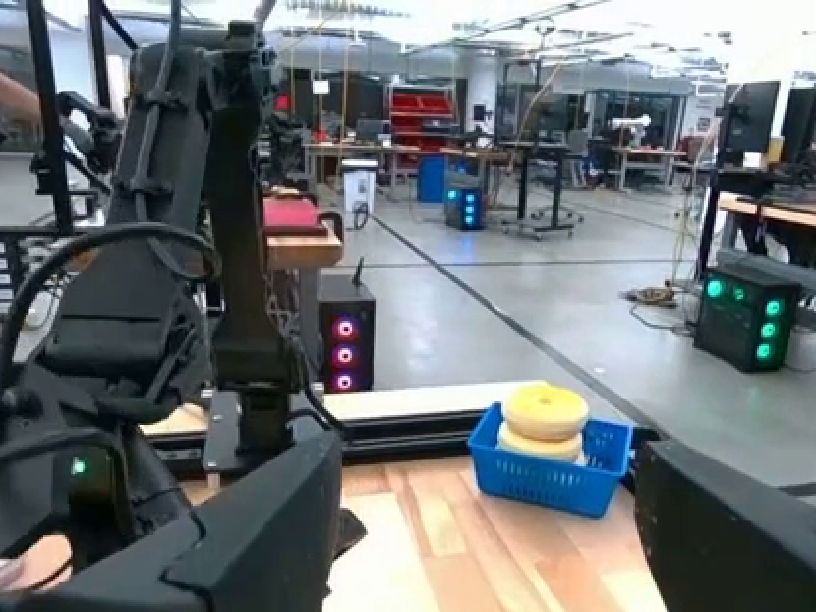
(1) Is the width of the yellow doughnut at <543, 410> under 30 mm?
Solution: no
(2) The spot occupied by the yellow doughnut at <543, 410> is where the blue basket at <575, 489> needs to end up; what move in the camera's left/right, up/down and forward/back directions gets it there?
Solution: left by 28 mm, up by 74 mm, forward by 12 mm
